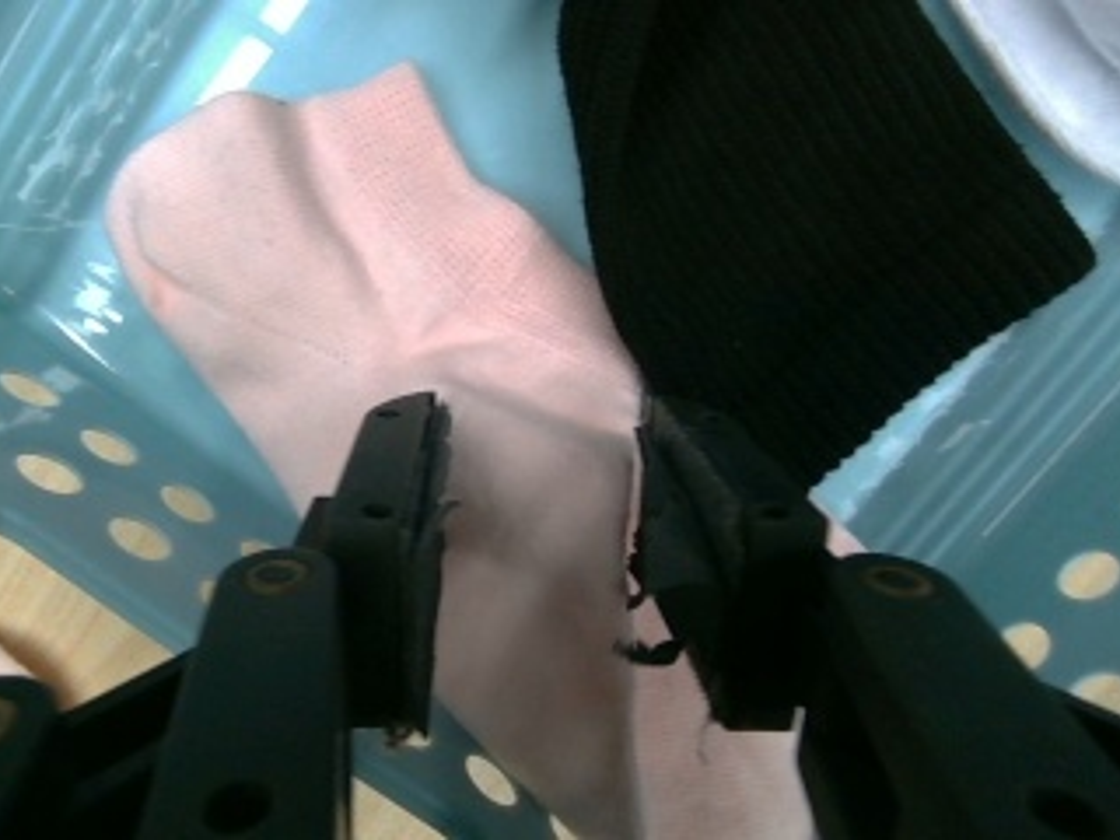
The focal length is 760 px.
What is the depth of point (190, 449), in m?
0.136
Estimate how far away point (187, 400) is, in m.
0.137
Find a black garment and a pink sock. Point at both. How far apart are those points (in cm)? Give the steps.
Black garment: pixel (831, 232), depth ≈ 12.2 cm
Pink sock: pixel (351, 281), depth ≈ 12.0 cm
Gap across the image ≈ 7.7 cm
Depth gap = 12.2 - 12.0 = 0.2 cm
Total distance = √(gap across the image² + depth gap²) = √(7.7² + 0.2²) = 7.7 cm
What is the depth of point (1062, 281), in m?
0.118
